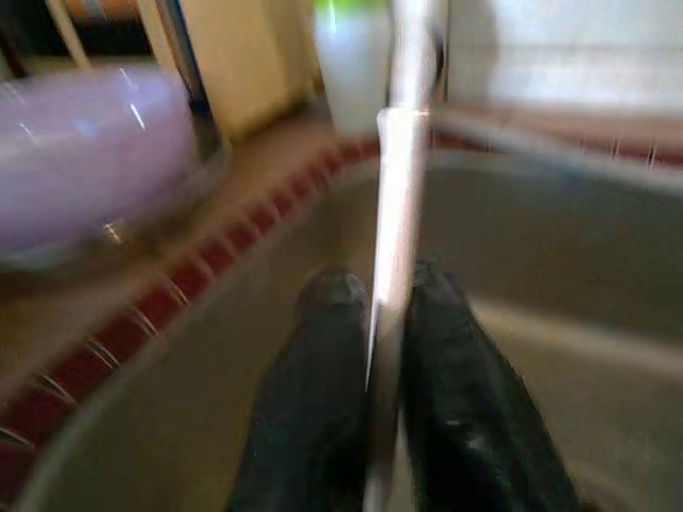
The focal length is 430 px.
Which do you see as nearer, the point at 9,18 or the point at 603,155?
the point at 603,155

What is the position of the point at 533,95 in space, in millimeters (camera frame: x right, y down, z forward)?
(151, -122, 333)

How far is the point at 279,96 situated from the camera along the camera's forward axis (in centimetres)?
32.7

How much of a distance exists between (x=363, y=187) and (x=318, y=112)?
3.78 inches

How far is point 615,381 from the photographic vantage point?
307 mm

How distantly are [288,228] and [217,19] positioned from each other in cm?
13.6

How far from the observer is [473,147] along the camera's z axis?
29.4 cm

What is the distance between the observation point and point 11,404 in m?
0.151

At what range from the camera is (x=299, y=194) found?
273mm

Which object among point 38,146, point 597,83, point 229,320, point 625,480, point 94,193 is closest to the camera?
point 38,146

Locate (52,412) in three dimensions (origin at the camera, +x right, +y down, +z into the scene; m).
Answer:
(-0.105, 0.059, 0.155)

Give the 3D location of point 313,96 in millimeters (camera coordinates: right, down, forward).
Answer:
(-24, -135, 374)

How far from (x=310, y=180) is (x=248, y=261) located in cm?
7.8

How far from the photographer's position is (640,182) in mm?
246

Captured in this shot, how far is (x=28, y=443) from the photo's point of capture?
0.146m

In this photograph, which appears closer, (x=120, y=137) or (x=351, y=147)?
(x=120, y=137)

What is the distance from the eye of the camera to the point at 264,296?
24.9 centimetres

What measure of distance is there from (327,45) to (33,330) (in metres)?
0.228

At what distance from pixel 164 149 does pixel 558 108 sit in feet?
0.930

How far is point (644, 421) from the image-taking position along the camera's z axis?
28.5 centimetres

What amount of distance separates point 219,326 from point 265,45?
20.2cm

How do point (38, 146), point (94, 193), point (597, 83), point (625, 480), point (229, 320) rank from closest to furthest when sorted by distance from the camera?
1. point (38, 146)
2. point (94, 193)
3. point (229, 320)
4. point (625, 480)
5. point (597, 83)

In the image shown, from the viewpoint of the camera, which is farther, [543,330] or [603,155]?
[543,330]
